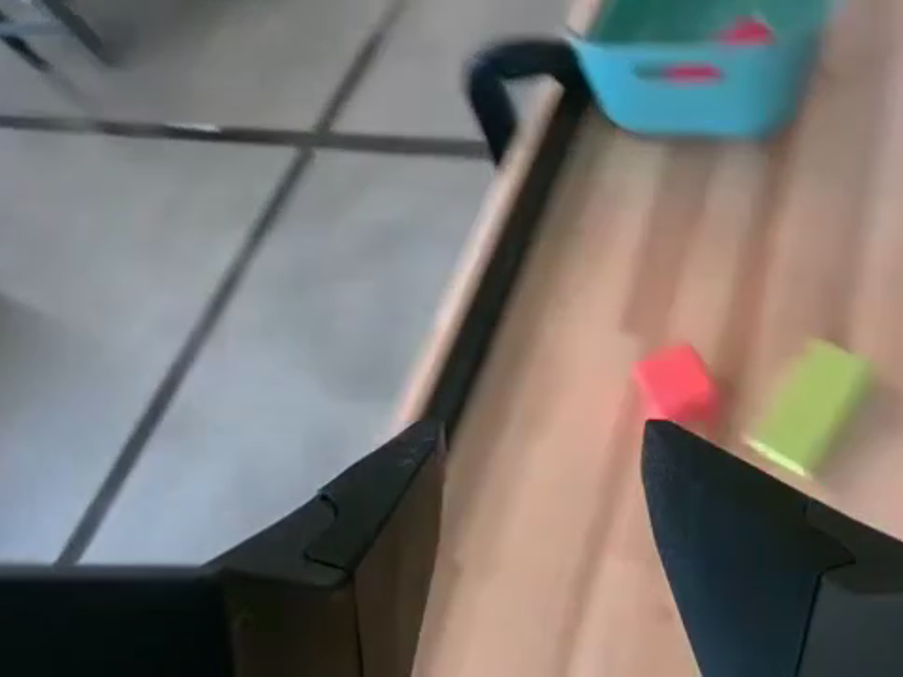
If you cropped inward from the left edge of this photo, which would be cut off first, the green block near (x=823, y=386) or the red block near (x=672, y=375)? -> the red block
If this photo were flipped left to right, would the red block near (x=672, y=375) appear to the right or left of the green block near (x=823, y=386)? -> right
